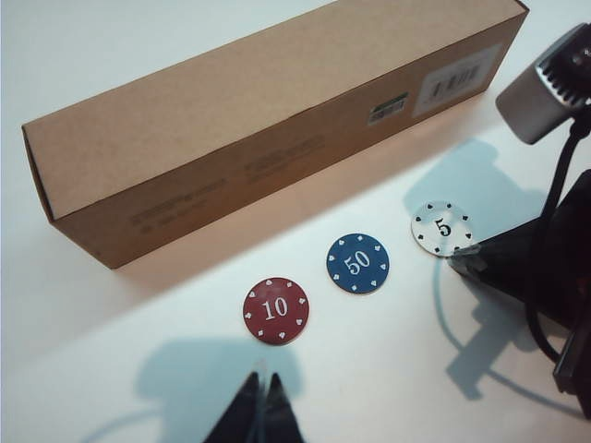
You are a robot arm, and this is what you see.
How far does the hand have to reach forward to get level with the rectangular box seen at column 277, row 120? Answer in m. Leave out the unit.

0.155

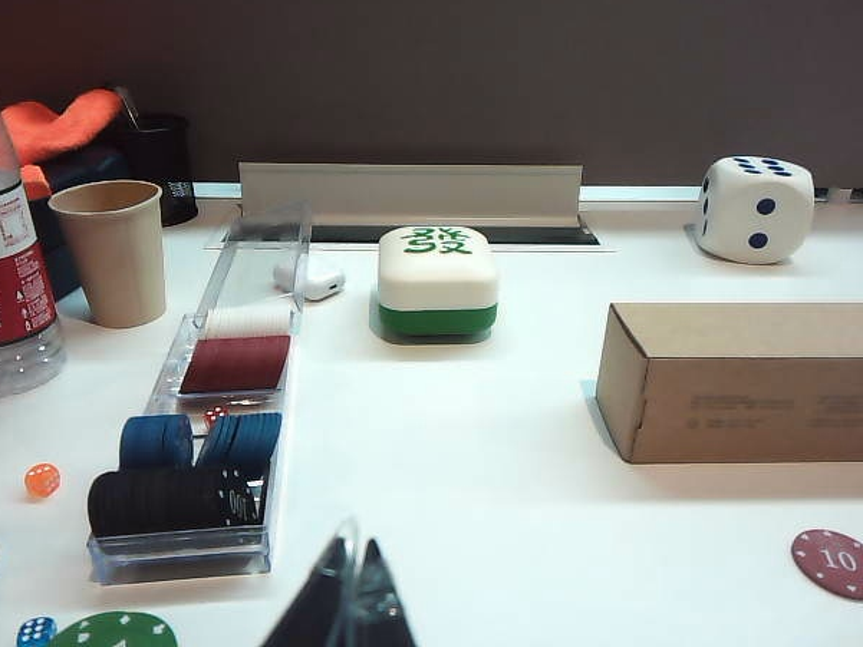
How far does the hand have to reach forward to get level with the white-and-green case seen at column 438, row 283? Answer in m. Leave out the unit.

0.334

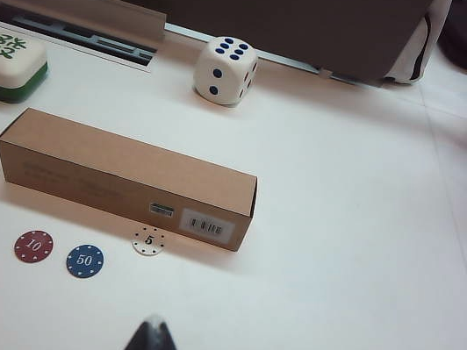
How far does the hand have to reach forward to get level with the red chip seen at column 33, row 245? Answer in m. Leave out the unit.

0.260

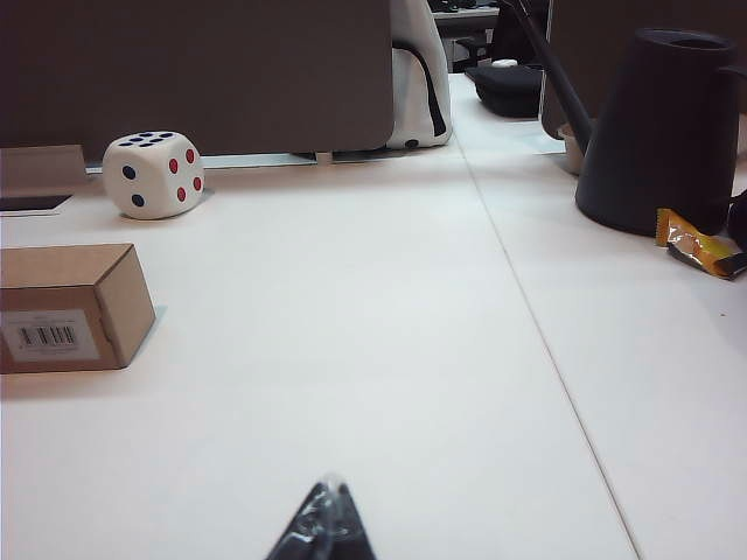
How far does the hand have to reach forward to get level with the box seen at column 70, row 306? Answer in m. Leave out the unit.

0.220

